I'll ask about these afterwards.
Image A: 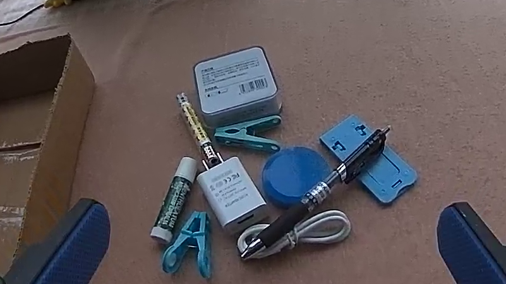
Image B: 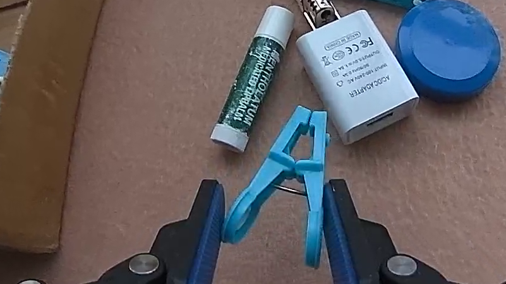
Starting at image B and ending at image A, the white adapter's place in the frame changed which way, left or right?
left
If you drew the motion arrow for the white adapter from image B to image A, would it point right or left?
left
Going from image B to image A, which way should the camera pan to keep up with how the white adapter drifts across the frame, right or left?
left
